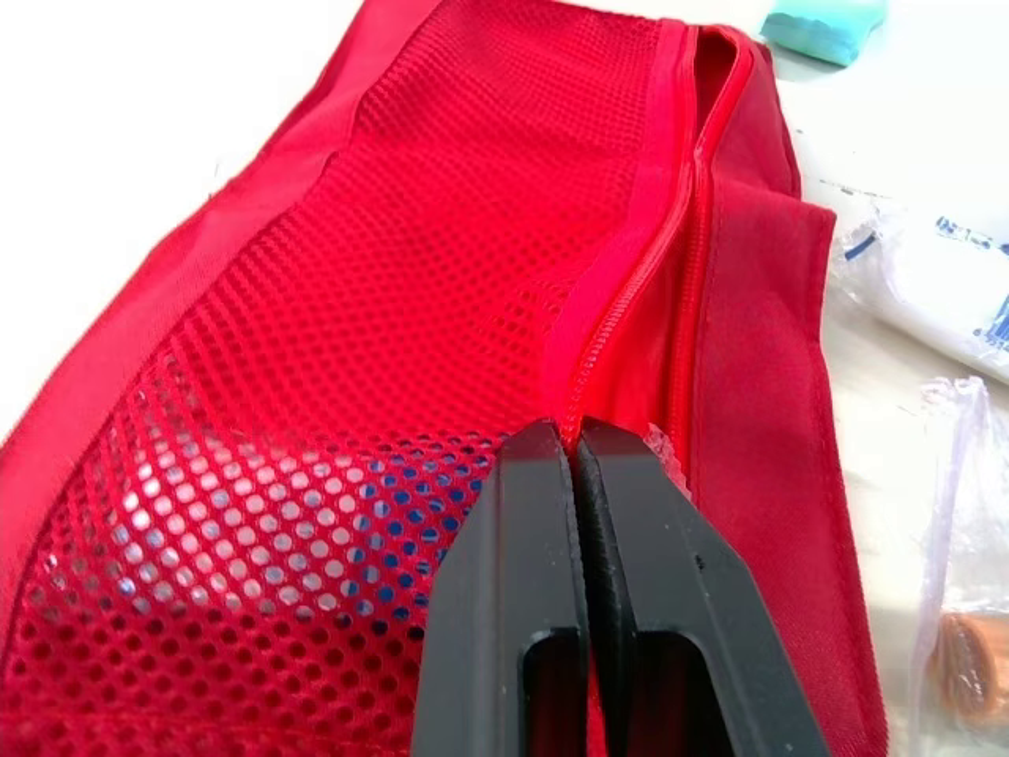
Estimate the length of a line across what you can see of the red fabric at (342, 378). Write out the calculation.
Real span: about 18.5 cm
Edge pixels: (52, 378), (825, 378)
Span in the image = 825 - 52 = 773 px
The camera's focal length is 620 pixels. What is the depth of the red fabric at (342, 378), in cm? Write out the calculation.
Depth = focal length * real span / span in the image = 620 * 18.5 / 773 = 14.8 cm
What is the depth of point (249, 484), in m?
0.11
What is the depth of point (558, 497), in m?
0.07
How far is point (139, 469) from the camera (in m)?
0.11
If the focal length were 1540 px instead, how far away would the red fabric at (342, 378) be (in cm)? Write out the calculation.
Depth = focal length * real span / span in the image = 1540 * 18.5 / 773 = 36.9 cm
